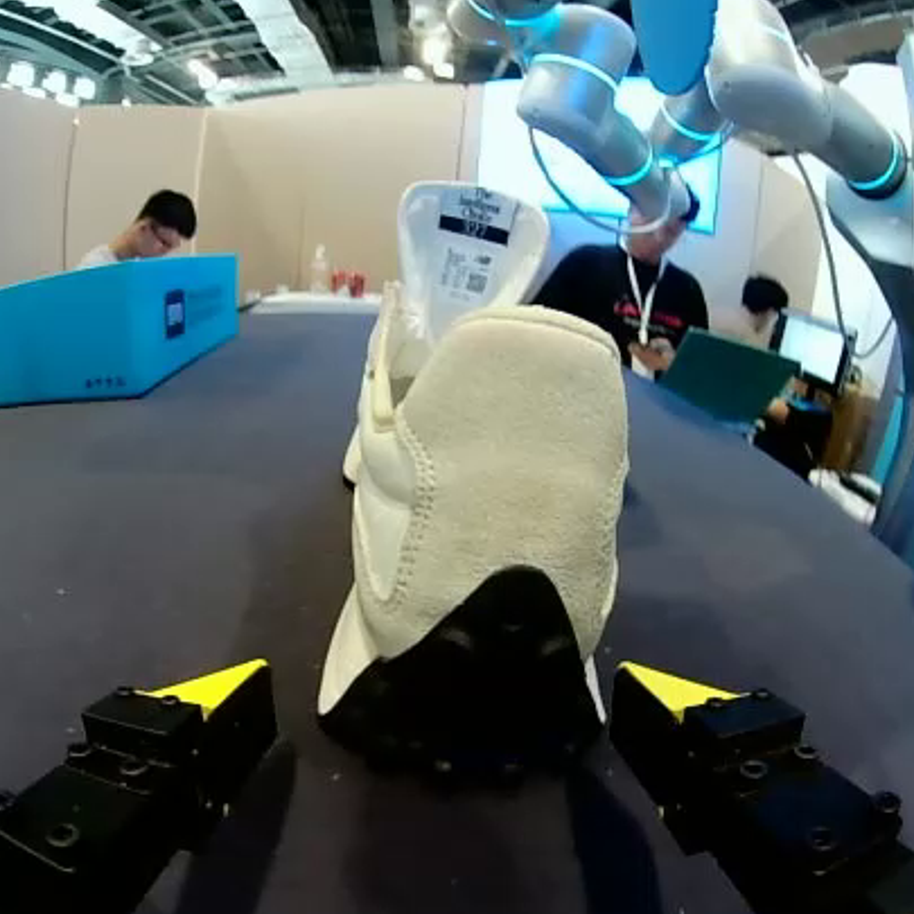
Determine whether the shoe @ (459,671) is narrower than 4 inches. Write 1 for yes and 0 for no.
1
Give me the range from the camera to the shoe @ (459,671). Round it. Write numbers in words.
Four inches.
